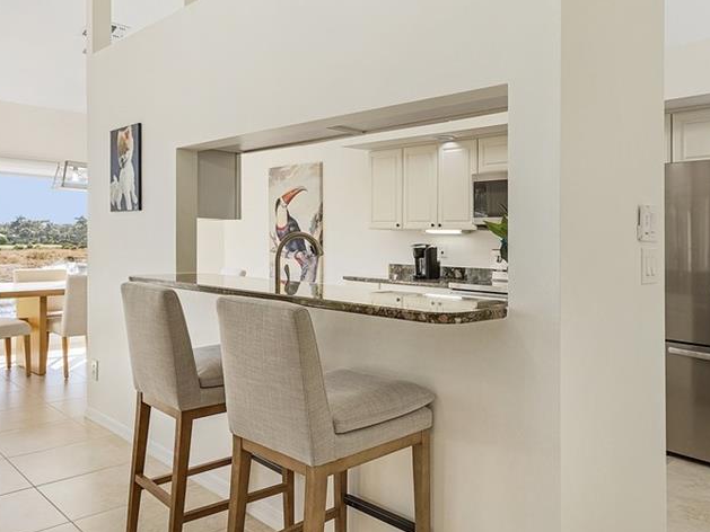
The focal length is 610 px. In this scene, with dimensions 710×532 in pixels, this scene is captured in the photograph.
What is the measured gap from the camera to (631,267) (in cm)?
192

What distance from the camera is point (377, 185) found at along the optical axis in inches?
214

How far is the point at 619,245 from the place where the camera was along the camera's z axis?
6.11 ft

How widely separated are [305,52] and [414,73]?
61 cm

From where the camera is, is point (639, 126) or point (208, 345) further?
point (208, 345)

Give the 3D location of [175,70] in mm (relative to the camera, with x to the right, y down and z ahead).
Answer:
(-925, -1021, 3216)

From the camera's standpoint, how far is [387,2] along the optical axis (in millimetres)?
2070

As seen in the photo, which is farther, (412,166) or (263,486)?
(412,166)

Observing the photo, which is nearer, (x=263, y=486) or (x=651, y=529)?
(x=651, y=529)

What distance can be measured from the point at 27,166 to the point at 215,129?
5099mm

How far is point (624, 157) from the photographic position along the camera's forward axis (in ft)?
6.14

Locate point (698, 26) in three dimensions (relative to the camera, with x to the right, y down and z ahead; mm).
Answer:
(2424, -1693, 4091)

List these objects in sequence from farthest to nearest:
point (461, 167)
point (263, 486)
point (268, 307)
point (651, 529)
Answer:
point (461, 167), point (263, 486), point (651, 529), point (268, 307)

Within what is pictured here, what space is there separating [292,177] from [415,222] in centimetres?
176

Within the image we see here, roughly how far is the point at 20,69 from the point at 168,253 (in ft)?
12.7

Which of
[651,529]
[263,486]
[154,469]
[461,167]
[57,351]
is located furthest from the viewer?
[57,351]

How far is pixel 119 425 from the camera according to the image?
12.7 ft

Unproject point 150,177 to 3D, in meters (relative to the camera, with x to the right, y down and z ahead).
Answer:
(-1.11, -0.49, 3.44)

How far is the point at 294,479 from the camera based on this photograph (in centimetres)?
245

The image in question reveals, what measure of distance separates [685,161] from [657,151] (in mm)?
1654

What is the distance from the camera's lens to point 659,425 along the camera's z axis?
208cm

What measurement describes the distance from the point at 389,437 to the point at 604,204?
0.95 m

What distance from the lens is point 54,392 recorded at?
5.04m
